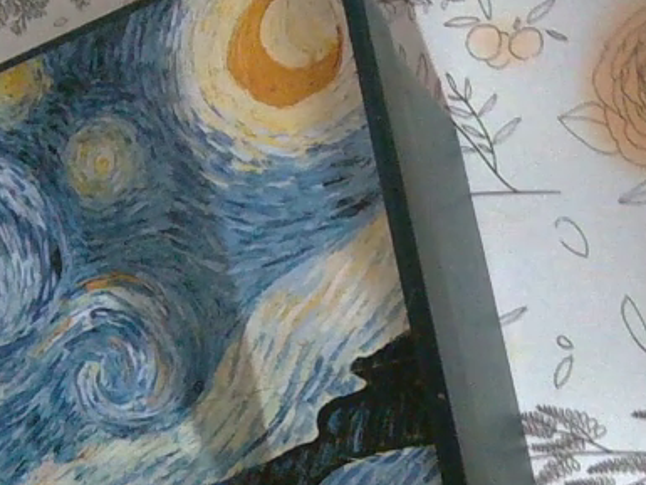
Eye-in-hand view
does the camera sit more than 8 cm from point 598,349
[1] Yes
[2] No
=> [1] Yes
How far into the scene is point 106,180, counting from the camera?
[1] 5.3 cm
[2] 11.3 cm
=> [2] 11.3 cm
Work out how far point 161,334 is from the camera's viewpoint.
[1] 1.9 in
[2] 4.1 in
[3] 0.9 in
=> [2] 4.1 in
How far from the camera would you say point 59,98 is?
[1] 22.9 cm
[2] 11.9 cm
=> [2] 11.9 cm
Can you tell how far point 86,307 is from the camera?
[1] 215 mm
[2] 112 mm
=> [2] 112 mm
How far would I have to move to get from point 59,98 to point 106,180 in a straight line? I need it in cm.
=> 1.9 cm.
